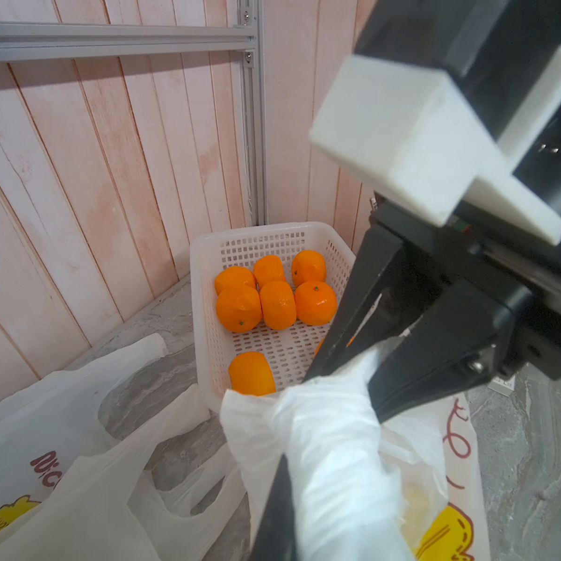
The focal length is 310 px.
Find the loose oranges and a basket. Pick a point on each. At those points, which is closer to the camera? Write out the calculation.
Loose oranges: pixel (276, 303), depth ≈ 49.0 cm
Basket: pixel (203, 311), depth ≈ 42.4 cm
Compare the depths: 42.4 < 49.0
Closer: basket
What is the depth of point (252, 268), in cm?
59.9
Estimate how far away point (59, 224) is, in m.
0.435
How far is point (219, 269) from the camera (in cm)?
56.9
